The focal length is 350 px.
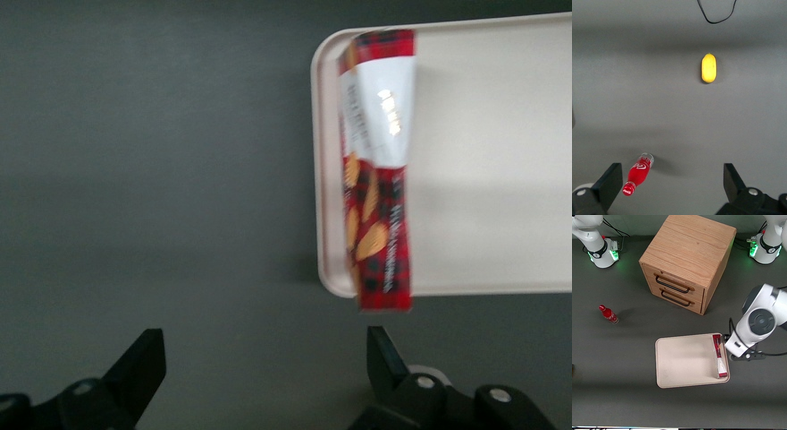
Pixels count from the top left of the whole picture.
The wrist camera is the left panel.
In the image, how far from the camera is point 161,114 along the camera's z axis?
0.348 m

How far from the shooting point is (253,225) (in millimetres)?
372

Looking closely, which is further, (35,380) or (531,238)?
(35,380)

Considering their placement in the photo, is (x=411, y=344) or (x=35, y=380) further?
(x=35, y=380)

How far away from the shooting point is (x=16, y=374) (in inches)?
17.15

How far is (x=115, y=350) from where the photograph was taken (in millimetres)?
420

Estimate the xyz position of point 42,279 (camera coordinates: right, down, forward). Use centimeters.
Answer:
(-28.6, 6.9, 40.0)

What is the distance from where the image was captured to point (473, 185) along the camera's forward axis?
0.347 metres

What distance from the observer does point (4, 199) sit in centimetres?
37.8

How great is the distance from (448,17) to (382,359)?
322 millimetres

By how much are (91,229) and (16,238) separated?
90 mm

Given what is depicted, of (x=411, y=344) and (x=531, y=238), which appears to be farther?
(x=411, y=344)

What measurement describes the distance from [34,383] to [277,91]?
46.6cm

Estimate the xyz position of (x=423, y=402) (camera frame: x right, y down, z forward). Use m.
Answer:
(0.037, 0.050, 0.095)

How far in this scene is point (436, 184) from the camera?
13.74 inches

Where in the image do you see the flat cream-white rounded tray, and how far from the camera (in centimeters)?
(500, 161), 34.0 centimeters

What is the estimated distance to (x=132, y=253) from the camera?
15.22 inches

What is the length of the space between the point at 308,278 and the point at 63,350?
12.50 inches
